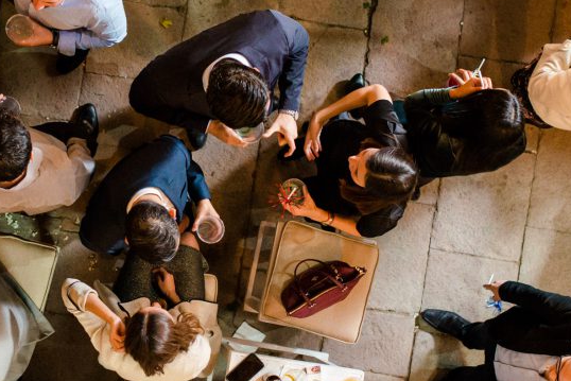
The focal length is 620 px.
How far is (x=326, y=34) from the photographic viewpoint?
13.7 feet

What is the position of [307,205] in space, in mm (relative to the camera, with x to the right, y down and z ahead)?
(110, 83, 3488)

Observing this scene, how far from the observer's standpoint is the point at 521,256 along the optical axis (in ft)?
14.2

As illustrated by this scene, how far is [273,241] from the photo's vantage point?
3.77m

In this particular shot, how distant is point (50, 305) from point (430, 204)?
2.54 m

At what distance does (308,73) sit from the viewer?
4133 millimetres

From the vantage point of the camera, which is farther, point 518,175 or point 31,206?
point 518,175

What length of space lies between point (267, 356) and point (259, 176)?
120 cm

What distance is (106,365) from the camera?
313 cm

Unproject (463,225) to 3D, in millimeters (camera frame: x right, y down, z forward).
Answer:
(1138, 230, 4283)

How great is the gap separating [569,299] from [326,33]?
211 centimetres

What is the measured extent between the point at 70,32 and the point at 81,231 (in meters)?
1.09

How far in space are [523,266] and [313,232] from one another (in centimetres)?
163

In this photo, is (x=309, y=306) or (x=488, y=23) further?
(x=488, y=23)

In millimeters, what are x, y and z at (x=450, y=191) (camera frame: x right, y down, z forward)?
(1055, 8, 4267)

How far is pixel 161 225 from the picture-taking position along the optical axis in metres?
2.70

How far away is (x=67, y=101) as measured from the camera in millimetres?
3869

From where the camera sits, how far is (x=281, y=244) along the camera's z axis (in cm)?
350

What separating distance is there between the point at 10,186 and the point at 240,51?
1.25 meters

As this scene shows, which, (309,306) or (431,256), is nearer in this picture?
(309,306)

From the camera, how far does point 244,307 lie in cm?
398
